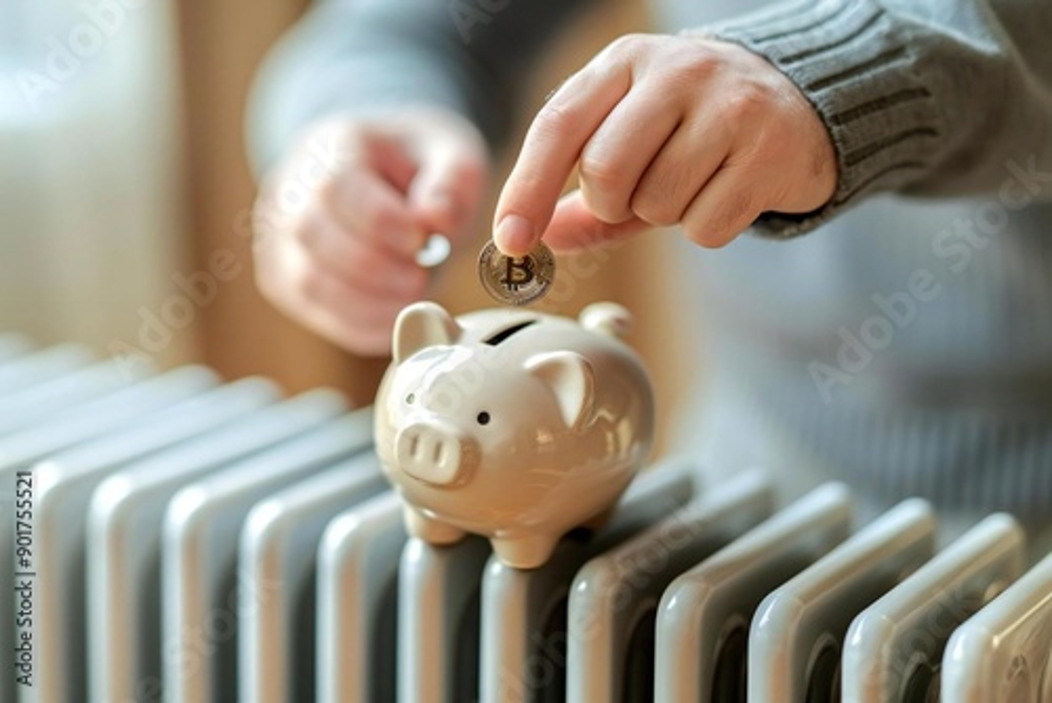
Input: What's the actual width across the piggy bank located at 512,424 (millimetres)? Just the number.
Output: 98
Input: Depth of the piggy bank located at 512,424 from the viewer (millimetres)? Just the number.
Output: 871
Input: What's the physical length of the coin located at 516,274 (millimetres)? Just the number.
Output: 28
